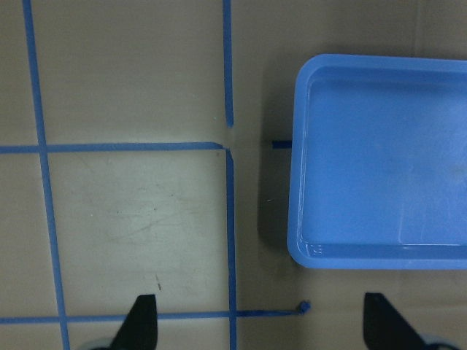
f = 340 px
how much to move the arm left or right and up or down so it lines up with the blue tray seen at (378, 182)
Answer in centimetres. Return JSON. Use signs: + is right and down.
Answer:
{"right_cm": 17.9, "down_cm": -1.5}
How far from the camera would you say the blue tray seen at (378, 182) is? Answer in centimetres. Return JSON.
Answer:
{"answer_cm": 45.8}
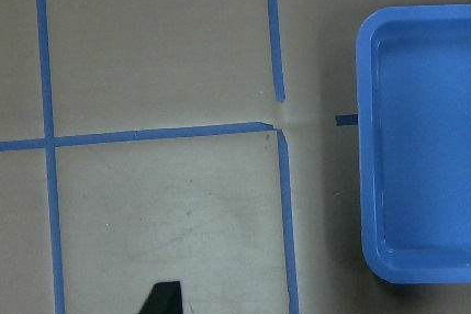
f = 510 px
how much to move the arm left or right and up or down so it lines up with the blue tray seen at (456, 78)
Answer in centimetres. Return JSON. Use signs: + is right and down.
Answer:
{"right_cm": 14.2, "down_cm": -4.2}
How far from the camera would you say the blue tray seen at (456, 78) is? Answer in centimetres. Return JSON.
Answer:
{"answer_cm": 51.8}
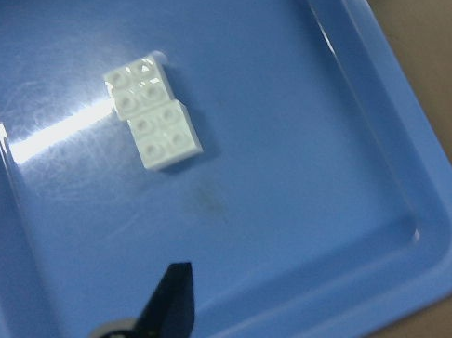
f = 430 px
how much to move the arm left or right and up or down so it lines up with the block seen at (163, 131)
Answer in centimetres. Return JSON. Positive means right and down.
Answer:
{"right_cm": -8.6, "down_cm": -3.8}
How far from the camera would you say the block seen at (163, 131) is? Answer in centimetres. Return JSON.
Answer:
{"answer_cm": 25.3}
